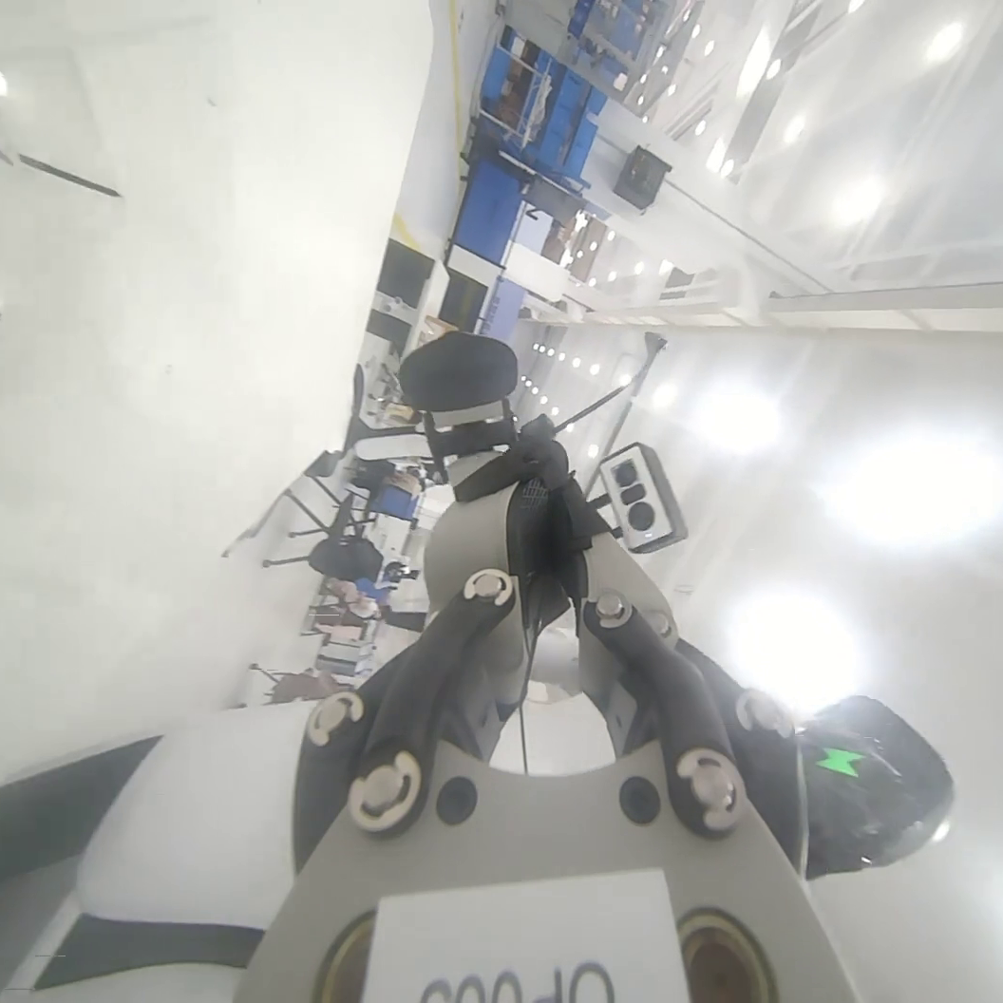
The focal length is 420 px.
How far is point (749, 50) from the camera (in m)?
4.920
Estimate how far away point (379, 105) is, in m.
0.451
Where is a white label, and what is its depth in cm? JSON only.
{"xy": [596, 938], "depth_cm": 4.8}
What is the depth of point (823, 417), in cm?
457.3
